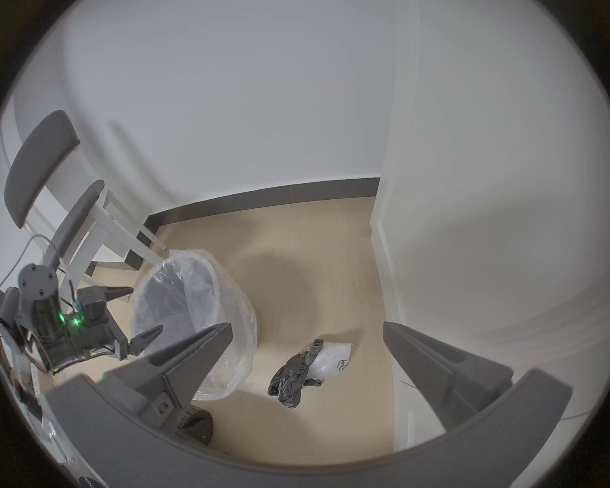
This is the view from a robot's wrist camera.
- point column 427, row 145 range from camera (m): 0.147
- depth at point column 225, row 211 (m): 0.690
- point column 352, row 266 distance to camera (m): 0.485
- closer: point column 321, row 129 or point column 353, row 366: point column 353, row 366
